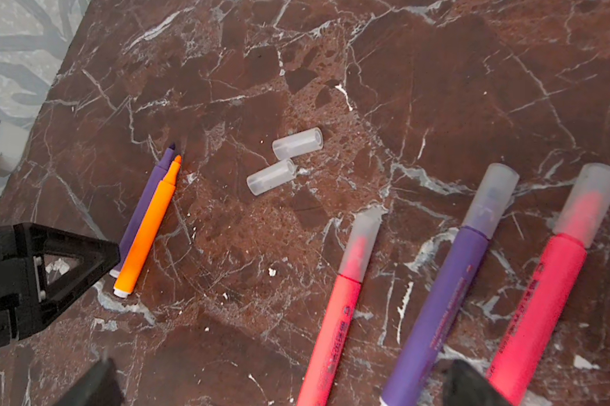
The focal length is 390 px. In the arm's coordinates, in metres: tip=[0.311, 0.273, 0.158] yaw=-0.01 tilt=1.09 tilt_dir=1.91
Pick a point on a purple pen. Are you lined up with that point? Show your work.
Purple pen: pixel (496, 187)
Where the gripper would land if it went straight down: (421, 383)
Error right in the picture ≈ 0.056 m
Error up in the picture ≈ 0.085 m
Picture right, in the arm's axes = (cos(yaw), sin(yaw)) = (cos(-0.01), sin(-0.01)) = (1.000, -0.010)
Picture up, in the arm's axes = (-sin(yaw), cos(yaw)) = (0.010, 1.000)
Move = error right · picture right + error up · picture up = 0.056 · (1.000, -0.010) + 0.085 · (0.010, 1.000) = (0.057, 0.084) m
New position = tip + move = (0.311, 0.273) + (0.057, 0.084) = (0.368, 0.357) m
Length of the move = √(0.057² + 0.084²) = 0.102 m
Lined up (within 0.02 m)? 0.102 ≥ 0.02, so no
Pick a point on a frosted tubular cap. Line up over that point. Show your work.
Frosted tubular cap: pixel (307, 141)
Where the gripper would land if it went straight down: (421, 383)
Error right in the picture ≈ -0.053 m
Error up in the picture ≈ 0.146 m
Picture right, in the arm's axes = (cos(yaw), sin(yaw)) = (cos(-0.01), sin(-0.01)) = (1.000, -0.010)
Picture up, in the arm's axes = (-sin(yaw), cos(yaw)) = (0.010, 1.000)
Move = error right · picture right + error up · picture up = -0.053 · (1.000, -0.010) + 0.146 · (0.010, 1.000) = (-0.052, 0.147) m
New position = tip + move = (0.311, 0.273) + (-0.052, 0.147) = (0.259, 0.420) m
Length of the move = √((-0.052)² + 0.147²) = 0.156 m
Lined up to begin with (within 0.02 m)? 0.156 ≥ 0.02, so no
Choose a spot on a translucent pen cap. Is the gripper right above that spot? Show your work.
Translucent pen cap: pixel (598, 182)
Where the gripper would land if it went straight down: (421, 383)
Error right in the picture ≈ 0.097 m
Error up in the picture ≈ 0.076 m
Picture right, in the arm's axes = (cos(yaw), sin(yaw)) = (cos(-0.01), sin(-0.01)) = (1.000, -0.010)
Picture up, in the arm's axes = (-sin(yaw), cos(yaw)) = (0.010, 1.000)
Move = error right · picture right + error up · picture up = 0.097 · (1.000, -0.010) + 0.076 · (0.010, 1.000) = (0.098, 0.075) m
New position = tip + move = (0.311, 0.273) + (0.098, 0.075) = (0.409, 0.348) m
Length of the move = √(0.098² + 0.075²) = 0.123 m
Lined up (within 0.02 m)? 0.123 ≥ 0.02, so no
